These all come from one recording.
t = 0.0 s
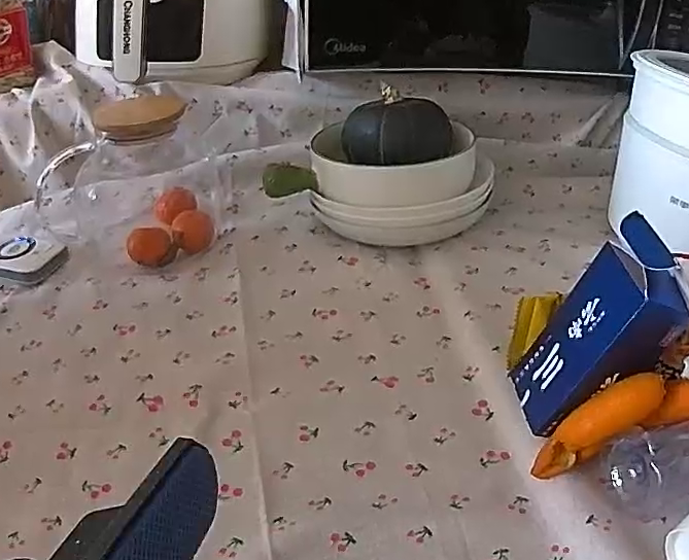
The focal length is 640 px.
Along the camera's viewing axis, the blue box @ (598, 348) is 305 mm out.
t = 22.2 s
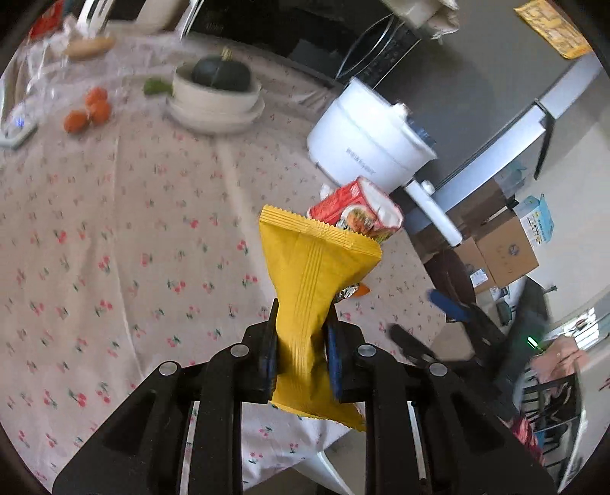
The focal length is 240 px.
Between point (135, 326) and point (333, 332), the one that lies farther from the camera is point (135, 326).
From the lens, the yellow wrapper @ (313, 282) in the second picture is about 92 mm away.
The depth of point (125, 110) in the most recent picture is 244 mm.
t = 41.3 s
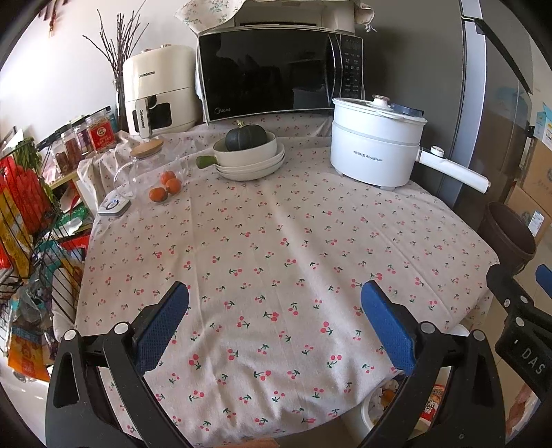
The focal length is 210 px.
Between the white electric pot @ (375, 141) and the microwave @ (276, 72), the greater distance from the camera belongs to the microwave.
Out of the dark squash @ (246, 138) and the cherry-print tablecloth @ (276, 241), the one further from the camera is the dark squash.
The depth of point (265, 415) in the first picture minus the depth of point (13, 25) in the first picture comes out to -276 mm.
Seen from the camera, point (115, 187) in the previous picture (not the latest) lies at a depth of 196 mm.
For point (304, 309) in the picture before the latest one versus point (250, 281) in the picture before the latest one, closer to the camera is point (304, 309) in the picture before the latest one.
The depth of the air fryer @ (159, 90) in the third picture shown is 449 mm.
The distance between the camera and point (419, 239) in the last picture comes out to 313 mm.
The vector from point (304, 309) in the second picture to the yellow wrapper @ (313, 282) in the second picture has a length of 12 mm.
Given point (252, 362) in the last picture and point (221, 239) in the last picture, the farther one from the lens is point (221, 239) in the last picture.
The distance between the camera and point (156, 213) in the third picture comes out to 404 mm.
